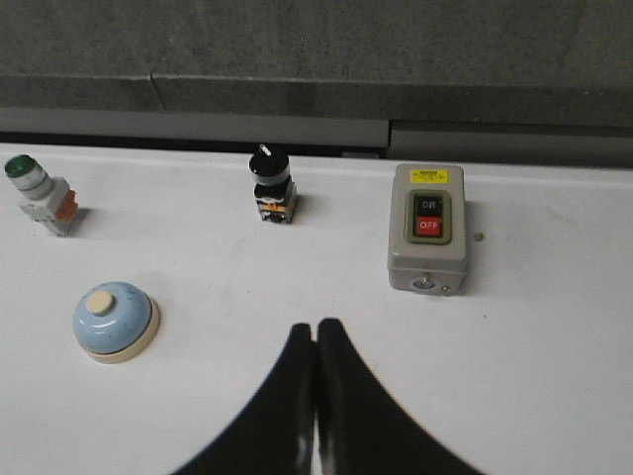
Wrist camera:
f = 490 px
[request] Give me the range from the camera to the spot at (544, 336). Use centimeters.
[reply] 36.6 cm
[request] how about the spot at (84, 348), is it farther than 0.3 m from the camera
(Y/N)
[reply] Y
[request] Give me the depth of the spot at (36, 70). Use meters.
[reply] 0.478 m
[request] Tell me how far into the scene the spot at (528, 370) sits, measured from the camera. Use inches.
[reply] 13.8 in
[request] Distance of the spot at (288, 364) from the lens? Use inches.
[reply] 3.6 in
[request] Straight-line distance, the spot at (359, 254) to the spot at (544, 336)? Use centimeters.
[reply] 15.6 cm
